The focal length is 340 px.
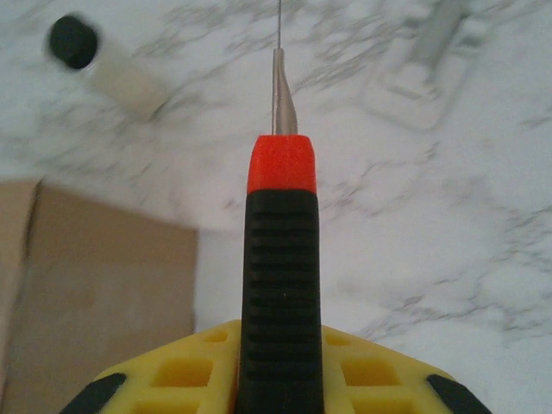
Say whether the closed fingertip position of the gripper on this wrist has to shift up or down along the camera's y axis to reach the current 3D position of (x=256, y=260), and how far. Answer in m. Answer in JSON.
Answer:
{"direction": "up", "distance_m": 0.027}

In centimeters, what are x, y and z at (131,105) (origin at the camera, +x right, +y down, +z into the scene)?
(-14.1, -10.2, 32.9)

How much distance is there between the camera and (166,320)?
0.269m

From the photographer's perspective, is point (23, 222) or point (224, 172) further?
point (224, 172)

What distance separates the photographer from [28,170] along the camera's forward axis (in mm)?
399

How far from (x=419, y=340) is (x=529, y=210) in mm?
126

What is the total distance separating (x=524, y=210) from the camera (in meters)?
0.249

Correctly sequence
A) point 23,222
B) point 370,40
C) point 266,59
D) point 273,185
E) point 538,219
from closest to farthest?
point 273,185
point 23,222
point 538,219
point 370,40
point 266,59

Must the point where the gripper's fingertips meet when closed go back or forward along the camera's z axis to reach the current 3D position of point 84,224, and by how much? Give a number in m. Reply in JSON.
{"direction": "forward", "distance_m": 0.102}

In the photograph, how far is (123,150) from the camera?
36.3cm

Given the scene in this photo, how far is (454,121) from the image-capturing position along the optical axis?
0.898 ft

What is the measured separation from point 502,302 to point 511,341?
0.089 ft

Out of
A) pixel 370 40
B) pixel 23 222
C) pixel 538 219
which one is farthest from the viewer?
pixel 370 40

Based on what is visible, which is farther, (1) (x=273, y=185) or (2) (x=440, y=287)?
(2) (x=440, y=287)

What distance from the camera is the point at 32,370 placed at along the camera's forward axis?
16.3cm

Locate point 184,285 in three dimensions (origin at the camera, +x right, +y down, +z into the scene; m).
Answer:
(-0.079, 0.065, 0.294)

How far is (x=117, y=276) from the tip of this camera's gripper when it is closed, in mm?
163

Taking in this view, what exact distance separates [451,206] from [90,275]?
0.845 ft

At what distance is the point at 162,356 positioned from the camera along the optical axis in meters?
0.071

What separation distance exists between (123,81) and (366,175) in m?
0.230

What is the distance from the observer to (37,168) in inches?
15.54

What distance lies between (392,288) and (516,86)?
18.7 cm

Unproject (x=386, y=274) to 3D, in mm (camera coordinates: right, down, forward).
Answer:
(88, 51, 268)

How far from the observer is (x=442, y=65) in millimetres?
268

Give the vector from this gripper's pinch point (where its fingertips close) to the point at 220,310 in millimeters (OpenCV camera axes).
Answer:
(-50, 53, 208)

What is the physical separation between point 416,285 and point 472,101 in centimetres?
15.6

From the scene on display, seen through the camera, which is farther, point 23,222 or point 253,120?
point 253,120
